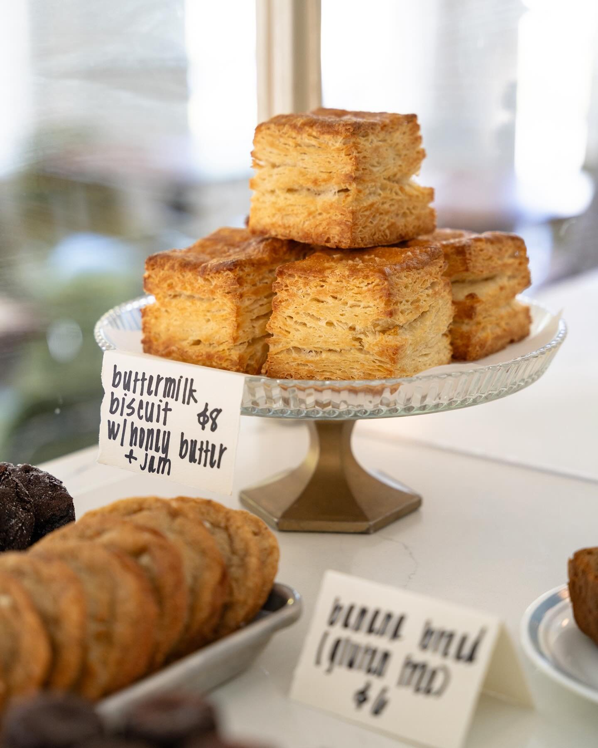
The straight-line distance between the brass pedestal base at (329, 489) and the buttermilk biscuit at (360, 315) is 5.0in.
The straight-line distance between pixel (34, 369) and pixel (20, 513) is 10.2in.
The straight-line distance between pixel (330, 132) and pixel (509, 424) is 13.3in.
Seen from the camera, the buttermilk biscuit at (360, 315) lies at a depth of 28.9in.
